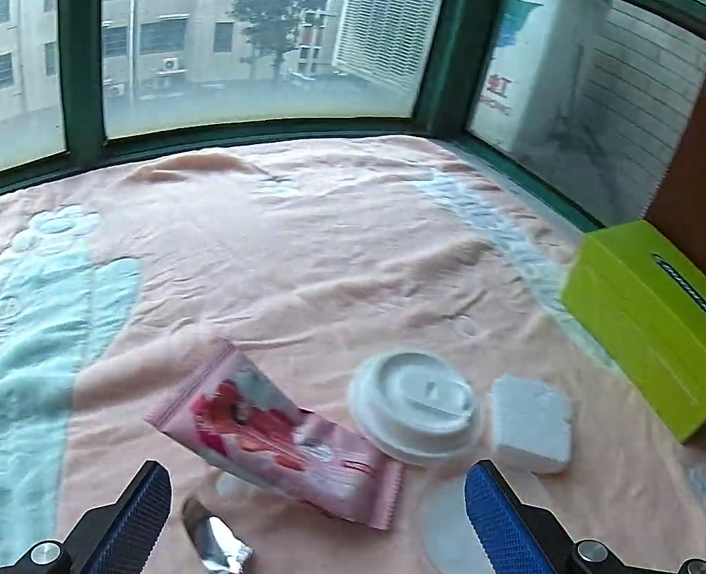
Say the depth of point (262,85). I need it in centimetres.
60.2cm

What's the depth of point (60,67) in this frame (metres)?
0.390m

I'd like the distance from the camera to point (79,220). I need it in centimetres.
38.3cm

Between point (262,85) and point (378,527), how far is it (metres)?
0.614m

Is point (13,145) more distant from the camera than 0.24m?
yes

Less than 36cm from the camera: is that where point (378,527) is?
yes

